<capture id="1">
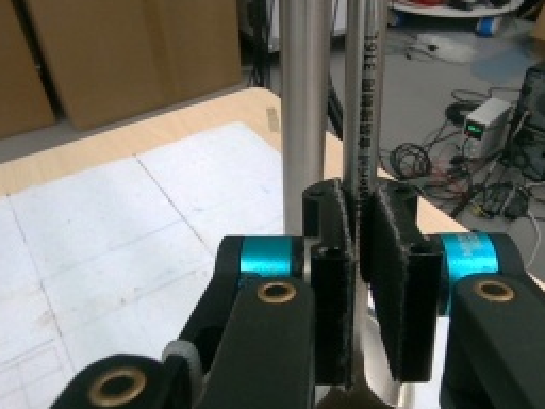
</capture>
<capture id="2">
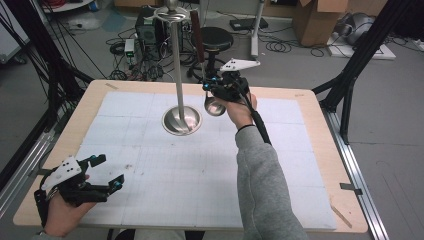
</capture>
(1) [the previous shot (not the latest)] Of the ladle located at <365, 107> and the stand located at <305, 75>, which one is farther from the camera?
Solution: The stand.
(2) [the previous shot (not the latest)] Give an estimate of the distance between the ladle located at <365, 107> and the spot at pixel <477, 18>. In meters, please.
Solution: 3.05 metres.
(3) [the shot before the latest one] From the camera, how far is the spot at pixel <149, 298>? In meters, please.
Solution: 0.36 metres.
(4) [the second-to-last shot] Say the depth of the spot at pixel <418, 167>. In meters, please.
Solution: 1.63 metres.
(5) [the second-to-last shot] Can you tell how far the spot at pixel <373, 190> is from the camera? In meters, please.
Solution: 0.11 metres.
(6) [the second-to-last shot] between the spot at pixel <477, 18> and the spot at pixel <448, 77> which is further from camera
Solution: The spot at pixel <477, 18>.
